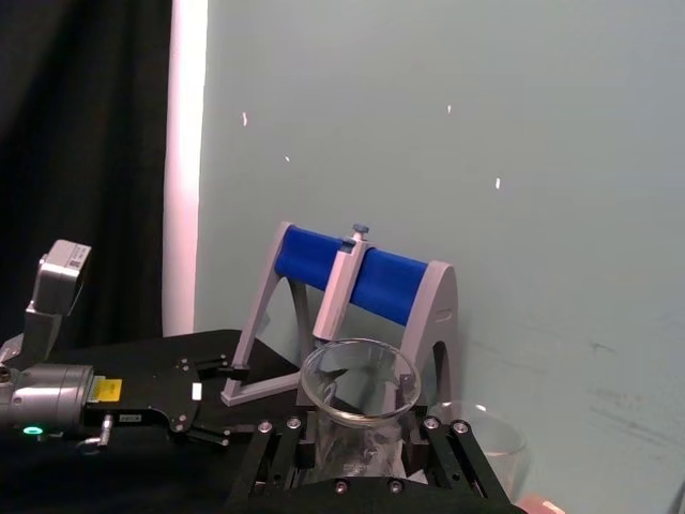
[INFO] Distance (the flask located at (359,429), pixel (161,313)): 41.3 inches
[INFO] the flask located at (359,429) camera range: 5.5 inches
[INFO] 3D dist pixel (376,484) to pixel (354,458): 1.5 inches
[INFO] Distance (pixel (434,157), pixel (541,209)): 6.1 inches
